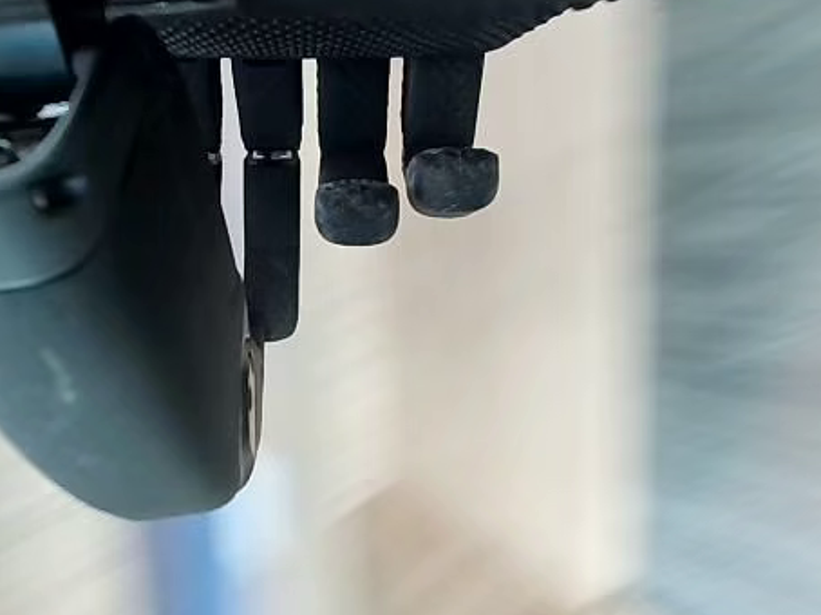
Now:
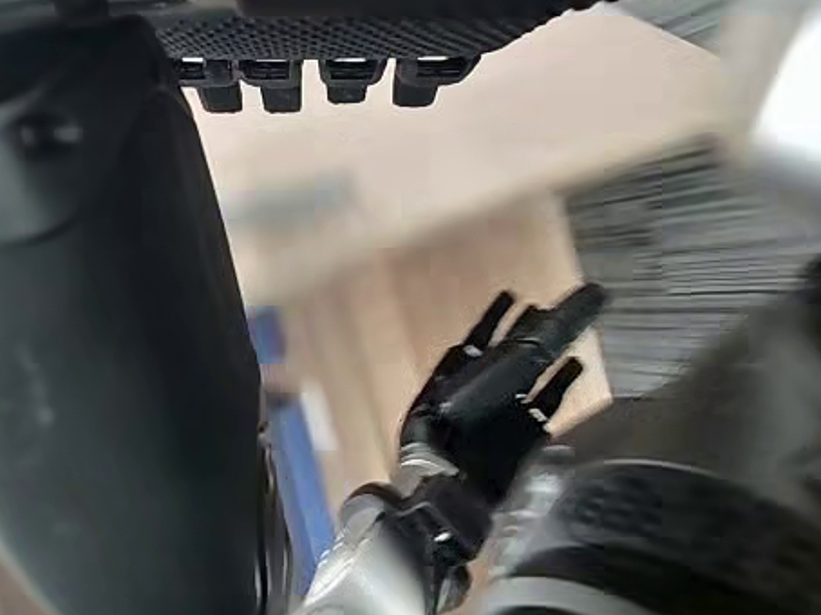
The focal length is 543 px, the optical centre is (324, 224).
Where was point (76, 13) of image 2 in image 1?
on the gripper
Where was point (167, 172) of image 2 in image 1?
on the gripper
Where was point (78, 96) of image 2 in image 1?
on the gripper
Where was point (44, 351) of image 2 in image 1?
on the gripper
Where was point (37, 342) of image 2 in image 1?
on the gripper
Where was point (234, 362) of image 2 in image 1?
on the gripper
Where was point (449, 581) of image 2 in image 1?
out of view
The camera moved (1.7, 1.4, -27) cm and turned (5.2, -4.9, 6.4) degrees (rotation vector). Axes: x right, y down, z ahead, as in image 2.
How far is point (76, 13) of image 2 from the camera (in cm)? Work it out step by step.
Same point in image 1: it moves with the camera, so can't triangulate
Depth by eye ~ 5.0 cm
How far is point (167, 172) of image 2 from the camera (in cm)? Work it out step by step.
Same point in image 1: it moves with the camera, so can't triangulate
Depth by eye ~ 5.6 cm
